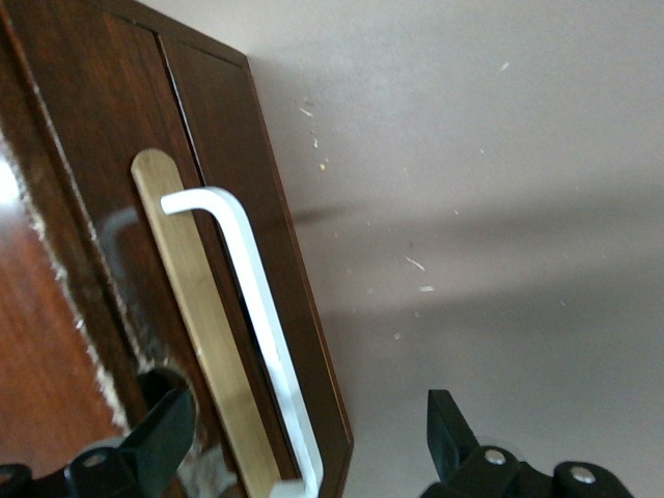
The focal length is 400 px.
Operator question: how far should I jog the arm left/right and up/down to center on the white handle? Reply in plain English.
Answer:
0.041 meters left and 0.084 meters up, then it's aligned.
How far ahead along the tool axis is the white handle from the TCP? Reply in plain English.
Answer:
Looks like 0.011 meters.
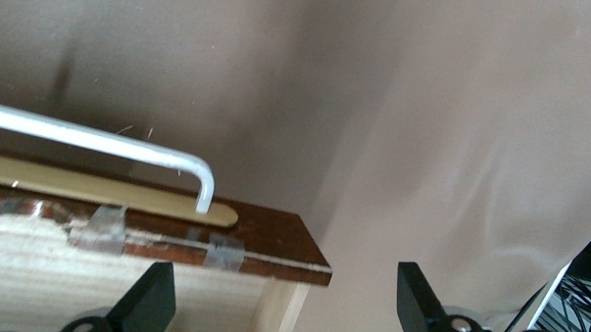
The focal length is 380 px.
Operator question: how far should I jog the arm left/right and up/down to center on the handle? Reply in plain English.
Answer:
0.148 meters left and 0.067 meters up, then it's aligned.
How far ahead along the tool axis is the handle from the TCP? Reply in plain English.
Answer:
Looks like 0.040 meters.
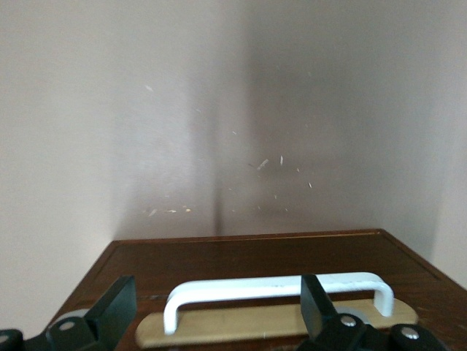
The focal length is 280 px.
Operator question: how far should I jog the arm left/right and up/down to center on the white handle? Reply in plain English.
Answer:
0.035 meters right and 0.015 meters down, then it's aligned.
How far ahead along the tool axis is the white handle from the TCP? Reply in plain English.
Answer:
Looks like 0.030 meters.
